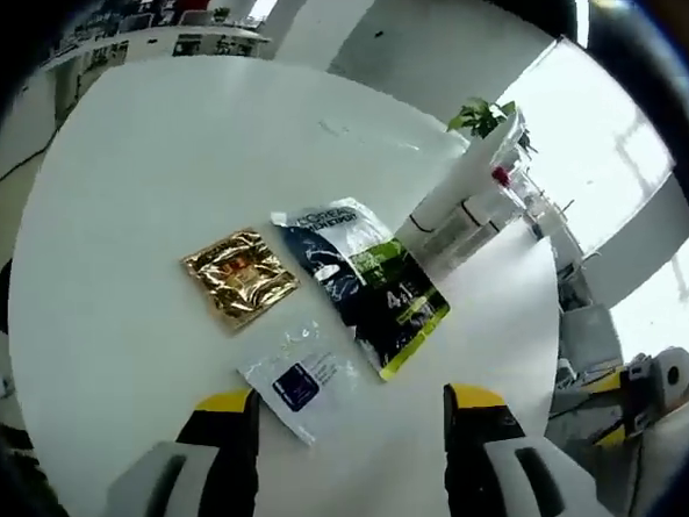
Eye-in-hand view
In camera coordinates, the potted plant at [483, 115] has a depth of 794 millimeters.
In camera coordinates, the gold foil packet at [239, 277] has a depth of 150 millimeters.
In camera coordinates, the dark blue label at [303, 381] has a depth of 125 millimeters.
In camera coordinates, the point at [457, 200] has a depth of 194 millimeters.
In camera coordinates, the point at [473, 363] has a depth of 197 millimeters.
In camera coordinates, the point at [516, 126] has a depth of 137 millimeters.
